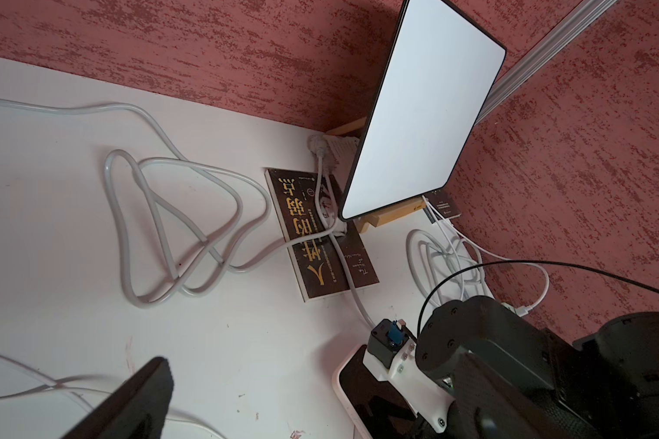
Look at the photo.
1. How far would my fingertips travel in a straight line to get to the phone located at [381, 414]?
30.1 centimetres
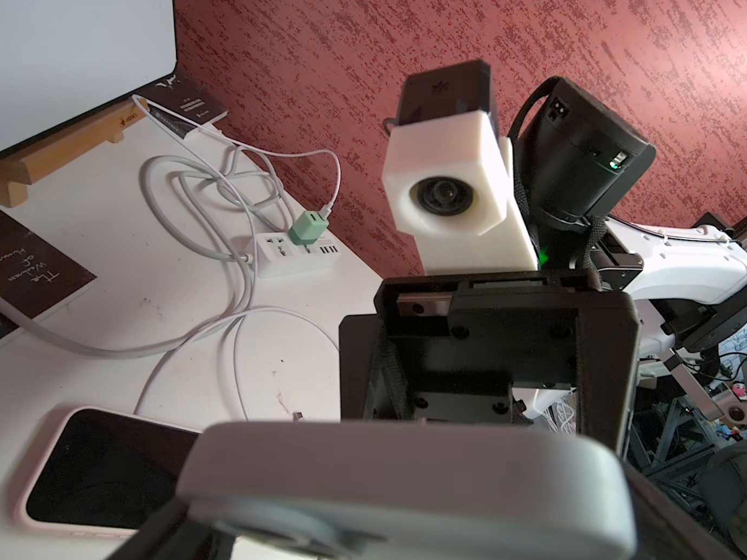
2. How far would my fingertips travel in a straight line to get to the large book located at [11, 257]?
38.7 centimetres
